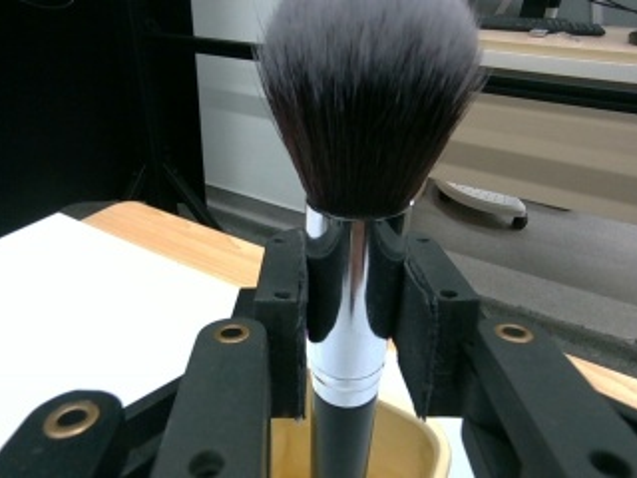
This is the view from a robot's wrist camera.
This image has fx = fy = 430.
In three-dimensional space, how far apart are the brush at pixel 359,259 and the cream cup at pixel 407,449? 0.134 meters
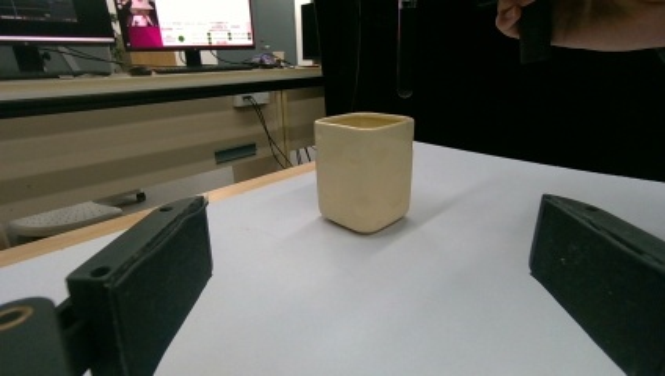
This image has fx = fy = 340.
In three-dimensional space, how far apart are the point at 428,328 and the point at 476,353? 0.032 meters
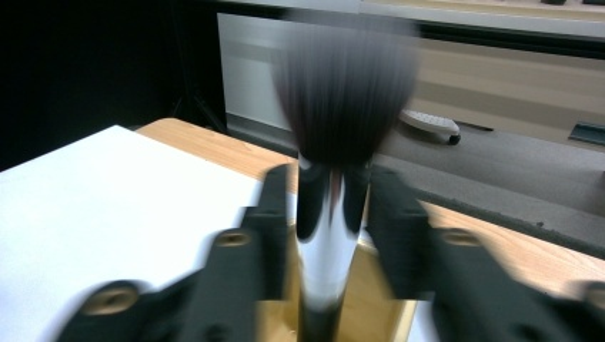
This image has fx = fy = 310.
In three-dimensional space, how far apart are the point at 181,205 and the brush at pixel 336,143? 0.317 meters
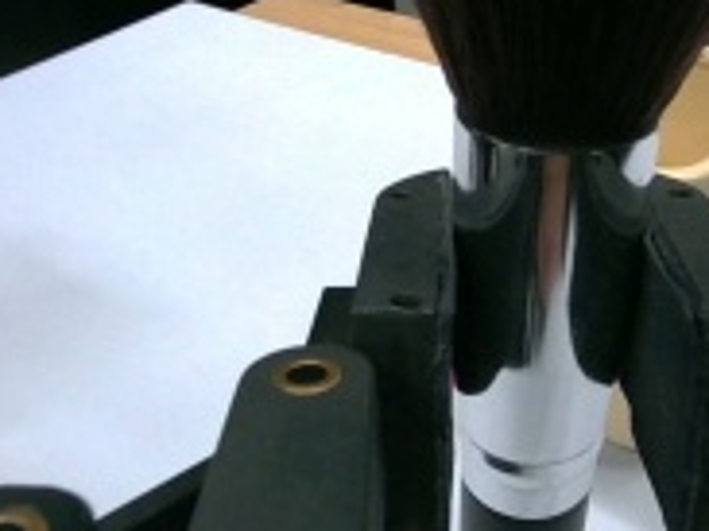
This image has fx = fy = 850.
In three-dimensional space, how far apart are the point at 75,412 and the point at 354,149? 0.198 meters
